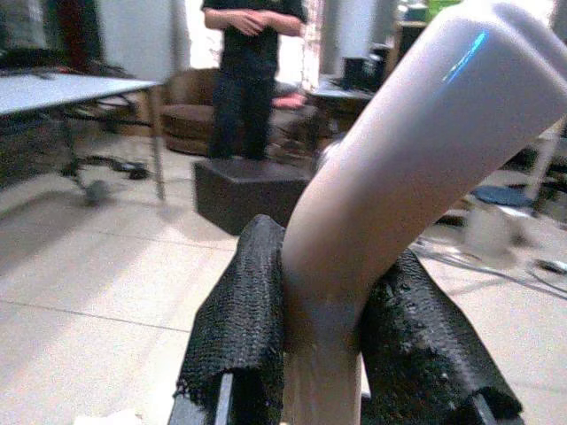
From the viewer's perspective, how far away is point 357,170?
6.3cm

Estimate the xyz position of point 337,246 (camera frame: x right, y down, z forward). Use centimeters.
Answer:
(1.0, 0.7, 6.6)

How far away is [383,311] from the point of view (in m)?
0.064

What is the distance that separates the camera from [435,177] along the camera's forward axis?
0.198ft

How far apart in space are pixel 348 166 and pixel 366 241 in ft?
0.045

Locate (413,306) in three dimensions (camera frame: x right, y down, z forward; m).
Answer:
(0.022, 0.016, 0.060)

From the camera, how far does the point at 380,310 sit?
6.5 centimetres

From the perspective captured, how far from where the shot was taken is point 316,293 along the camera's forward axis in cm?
7.2

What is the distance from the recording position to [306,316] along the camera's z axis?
75 mm

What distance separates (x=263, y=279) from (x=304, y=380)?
0.029 metres

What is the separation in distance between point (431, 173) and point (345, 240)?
1.9 cm

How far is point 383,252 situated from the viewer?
0.065 meters

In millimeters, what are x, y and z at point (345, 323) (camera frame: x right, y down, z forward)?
(13, 23, 72)

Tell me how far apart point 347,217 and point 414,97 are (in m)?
0.023

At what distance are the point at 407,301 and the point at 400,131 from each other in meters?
0.029

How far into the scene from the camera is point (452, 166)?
0.197 feet

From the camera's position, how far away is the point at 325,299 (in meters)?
0.071
